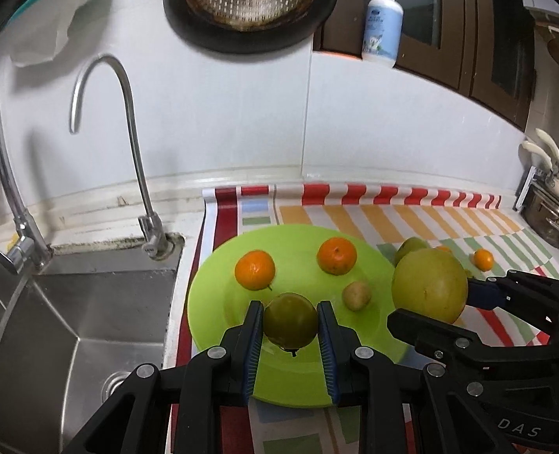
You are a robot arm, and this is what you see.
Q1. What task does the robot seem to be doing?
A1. Picking and placing fruit

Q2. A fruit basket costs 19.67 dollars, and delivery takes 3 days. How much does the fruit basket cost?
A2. The fruit basket costs 19.67 dollars.

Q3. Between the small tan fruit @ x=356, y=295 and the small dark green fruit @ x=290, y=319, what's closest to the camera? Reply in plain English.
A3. Comparing the small tan fruit @ x=356, y=295 and the small dark green fruit @ x=290, y=319, the smaller distance from the camera belongs to the small dark green fruit.

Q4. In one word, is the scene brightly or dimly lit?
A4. Bright

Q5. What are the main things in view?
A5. Sink, faucet, green plate, fruit, striped cloth, pan, black gripper

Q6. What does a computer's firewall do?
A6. Filters network traffic

